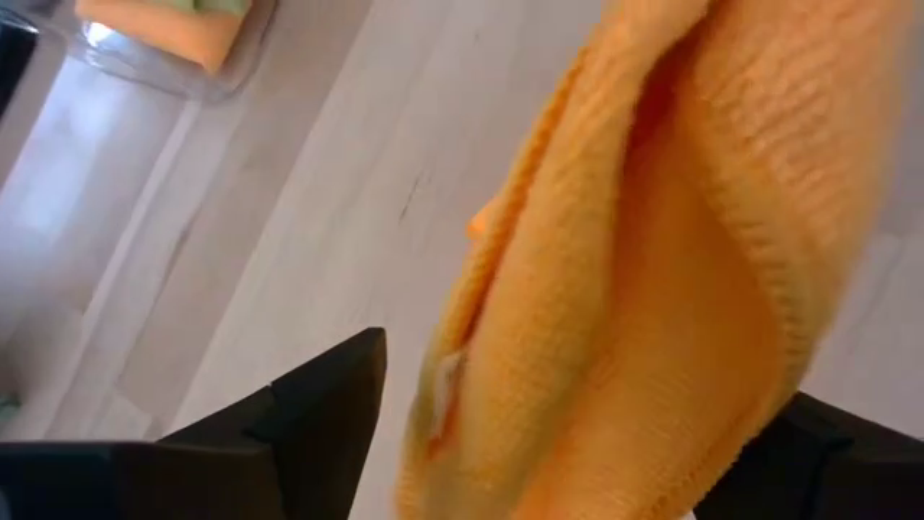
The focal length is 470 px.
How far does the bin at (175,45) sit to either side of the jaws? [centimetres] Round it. Left 18 cm
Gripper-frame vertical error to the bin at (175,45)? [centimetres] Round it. Up 8 cm
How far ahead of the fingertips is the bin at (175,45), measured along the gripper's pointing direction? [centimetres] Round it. Approx. 20 cm
